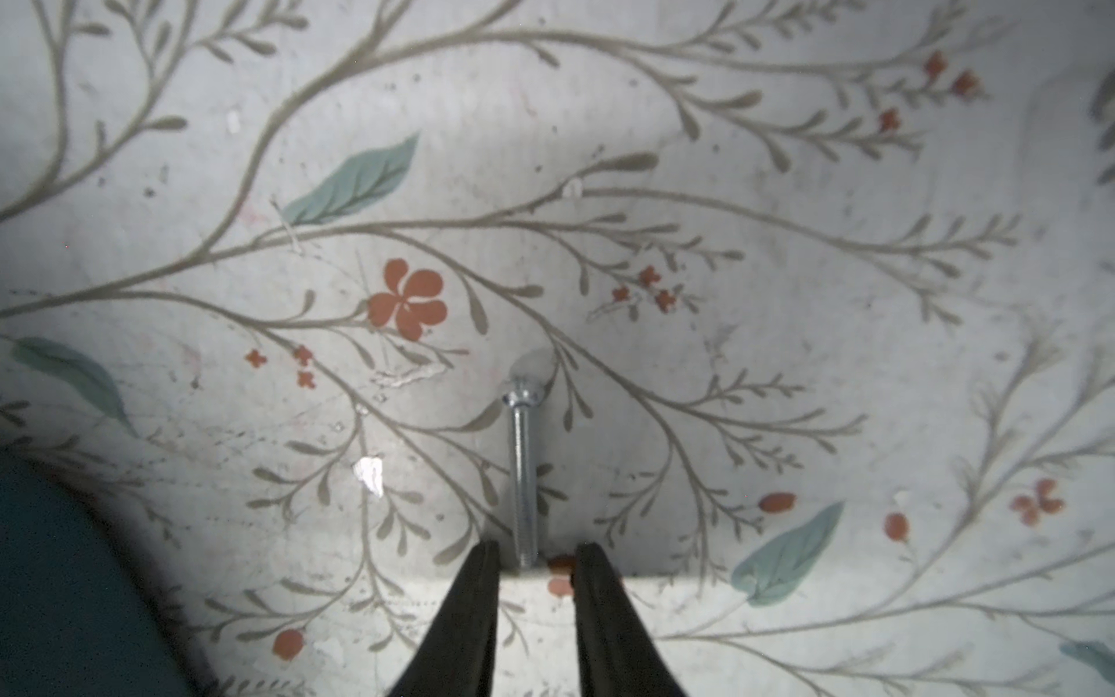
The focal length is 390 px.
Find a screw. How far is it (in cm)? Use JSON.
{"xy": [524, 398], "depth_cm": 8.6}
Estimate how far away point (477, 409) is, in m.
0.09
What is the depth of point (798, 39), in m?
0.07
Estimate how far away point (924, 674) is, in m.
0.11
